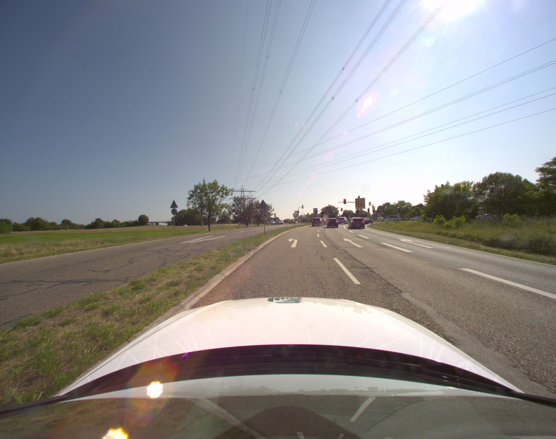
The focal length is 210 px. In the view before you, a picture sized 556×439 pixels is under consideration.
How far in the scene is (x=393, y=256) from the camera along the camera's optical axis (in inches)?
313

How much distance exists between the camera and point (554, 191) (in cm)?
2839

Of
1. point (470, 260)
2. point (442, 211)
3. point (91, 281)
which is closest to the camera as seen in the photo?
point (91, 281)

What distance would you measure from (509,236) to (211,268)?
14.4 metres

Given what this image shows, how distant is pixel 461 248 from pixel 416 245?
178cm

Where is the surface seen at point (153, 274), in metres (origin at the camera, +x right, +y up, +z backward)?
(-3.21, -1.39, -5.20)

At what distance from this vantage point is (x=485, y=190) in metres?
35.2

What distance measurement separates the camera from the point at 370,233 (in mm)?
18341

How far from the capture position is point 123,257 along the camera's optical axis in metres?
8.40

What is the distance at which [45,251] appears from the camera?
422 inches

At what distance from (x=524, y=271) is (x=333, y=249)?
19.2 ft

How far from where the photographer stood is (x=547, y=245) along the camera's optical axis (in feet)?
29.4

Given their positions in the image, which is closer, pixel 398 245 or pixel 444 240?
pixel 398 245

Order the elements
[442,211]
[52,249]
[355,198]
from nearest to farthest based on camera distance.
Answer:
1. [52,249]
2. [442,211]
3. [355,198]

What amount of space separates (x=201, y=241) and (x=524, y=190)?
47042 mm

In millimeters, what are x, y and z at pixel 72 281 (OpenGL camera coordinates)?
(-5331, -1581, -5289)

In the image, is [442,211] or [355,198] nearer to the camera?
[442,211]

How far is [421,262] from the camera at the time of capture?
6.85 m

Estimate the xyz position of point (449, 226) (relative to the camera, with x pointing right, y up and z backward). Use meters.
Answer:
(14.91, -0.76, -18.56)

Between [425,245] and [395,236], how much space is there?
5240 mm

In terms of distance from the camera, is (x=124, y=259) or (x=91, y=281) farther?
(x=124, y=259)

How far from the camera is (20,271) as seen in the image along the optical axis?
651 cm

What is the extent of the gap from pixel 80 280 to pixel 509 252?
14.9 metres
